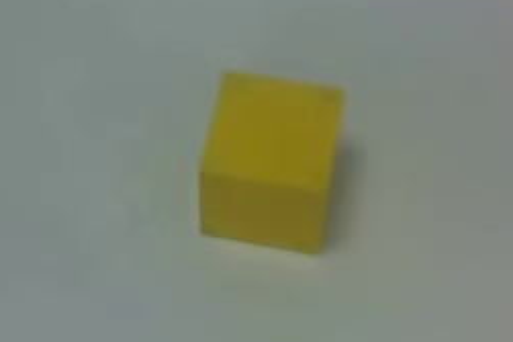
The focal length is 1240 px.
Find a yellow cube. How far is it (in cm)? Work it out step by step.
Position in the image: (272, 144)
Edges: (256, 243), (281, 81)
Span in the image = sqrt((281 - 256)^2 + (243 - 81)^2) = 164 px
Real span ≈ 5.3 cm
Depth = focal length * real span / span in the image = 1240 * 5.3 / 164 = 40.1 cm
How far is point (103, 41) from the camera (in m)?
0.470
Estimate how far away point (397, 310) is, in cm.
39.4
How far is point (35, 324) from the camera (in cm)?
39.7
